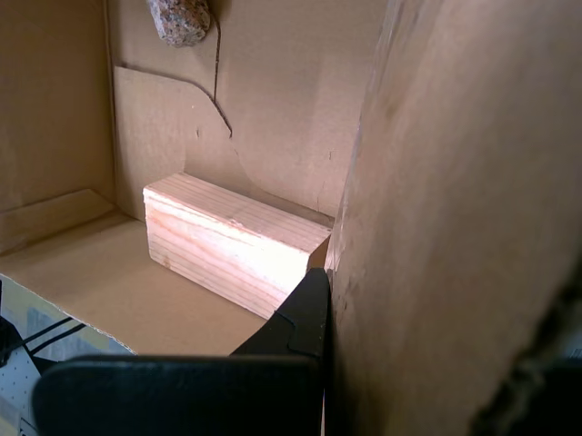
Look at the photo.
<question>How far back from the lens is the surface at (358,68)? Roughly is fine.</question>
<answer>The depth is 8 inches.</answer>
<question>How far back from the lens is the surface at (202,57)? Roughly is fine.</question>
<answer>The depth is 10 inches.</answer>
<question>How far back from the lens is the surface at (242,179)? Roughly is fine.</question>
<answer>The depth is 10 inches.</answer>
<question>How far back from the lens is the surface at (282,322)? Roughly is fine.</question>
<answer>The depth is 3 inches.</answer>
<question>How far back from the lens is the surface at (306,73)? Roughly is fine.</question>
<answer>The depth is 9 inches.</answer>
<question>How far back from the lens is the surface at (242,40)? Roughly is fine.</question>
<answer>The depth is 9 inches.</answer>
